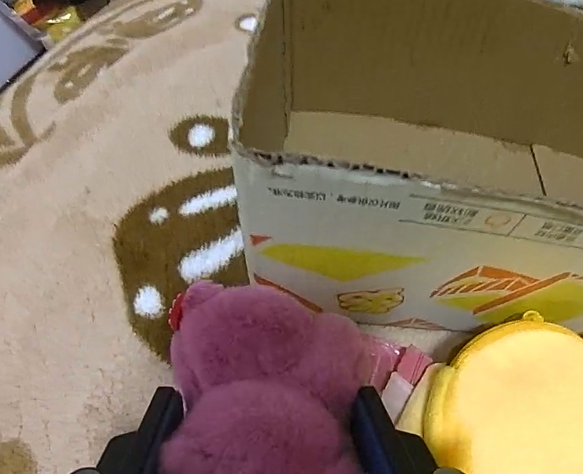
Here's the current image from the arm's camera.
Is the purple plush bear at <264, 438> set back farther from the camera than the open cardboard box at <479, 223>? No.
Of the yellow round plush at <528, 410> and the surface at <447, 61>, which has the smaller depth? The yellow round plush at <528, 410>.
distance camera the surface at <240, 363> Around 10.6 cm.
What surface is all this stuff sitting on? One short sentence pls It's on a soft beige blanket or rug with a brown and white pattern.
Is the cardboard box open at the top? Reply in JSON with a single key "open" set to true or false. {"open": true}
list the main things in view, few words cardboard box, purple plush toy, round yellow item, dark gripper fingers, patterned fabric
